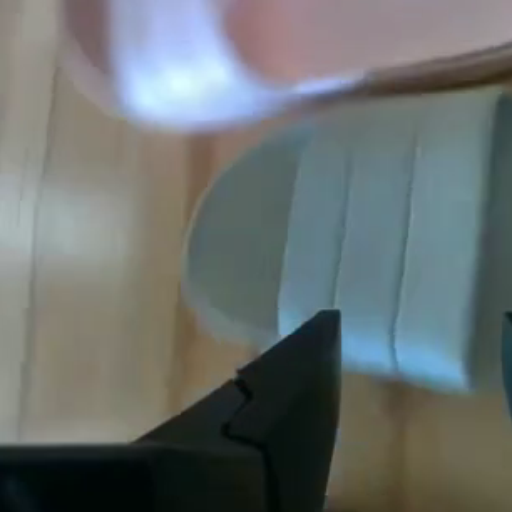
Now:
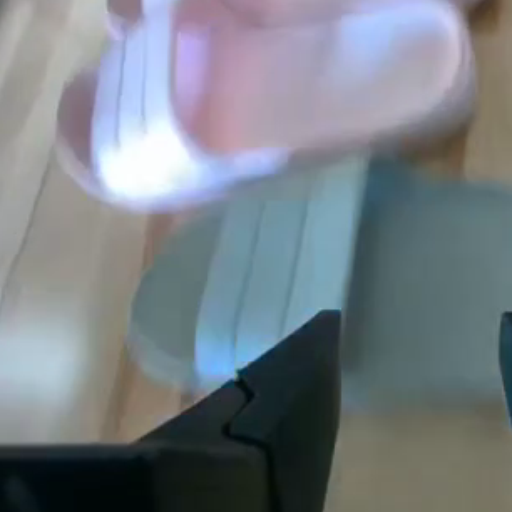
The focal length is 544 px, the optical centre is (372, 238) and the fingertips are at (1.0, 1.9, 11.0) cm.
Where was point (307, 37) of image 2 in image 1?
out of view
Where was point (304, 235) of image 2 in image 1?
[414, 182]
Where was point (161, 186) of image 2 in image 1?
[199, 108]
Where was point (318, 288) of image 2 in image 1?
[439, 244]
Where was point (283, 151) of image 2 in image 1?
[350, 71]
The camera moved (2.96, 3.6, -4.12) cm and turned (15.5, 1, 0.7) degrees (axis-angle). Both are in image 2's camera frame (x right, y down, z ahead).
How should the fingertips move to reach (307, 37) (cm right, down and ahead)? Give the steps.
In image 1: out of view, so can't triangulate
Depth ≈ 28.3 cm
Right of the camera = (x - centre x) × depth / focal length = (307 - 372) × 28.3 / 544 = -3.4 cm
Down from the camera = (y - centre y) × depth / focal length = (37 - 238) × 28.3 / 544 = -10.5 cm
From the fingertips = (right, down, depth) - fingertips = (-3.4, -10.5, 28.3) - (1.0, 1.9, 11.0) = (-4.4, -12.4, 17.3) cm
Would the fingertips close on that exact spot? no
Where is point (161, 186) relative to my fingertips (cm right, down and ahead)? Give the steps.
In image 1: (199, 108)
Lens distortion: small
Corrected for the turn = (199, 108) rotated by (-15.5, -1, -0.7) degrees = (193, 259)
Parallax in y = 259 - 186 = 73 px
Pixels from centre = 259 - 238 = 21 px
Depth = (focal length × move down - pixels from centre × move ahead) / parallax = (544 × 3.6 - 21 × (-4.12)) / 73 = (1958.4 - (-86.52)) / 73 = 2044.92 / 73 = 28.0 cm
Right of the camera = (x - centre x) × depth / focal length = (161 - 372) × 28.0 / 544 = -10.9 cm
Down from the camera = (y - centre y) × depth / focal length = (186 - 238) × 28.0 / 544 = -2.7 cm
From the fingertips = (right, down, depth) - fingertips = (-10.9, -2.7, 28.0) - (1.0, 1.9, 11.0) = (-11.9, -4.6, 17.0) cm
Would the fingertips close on that exact spot? no
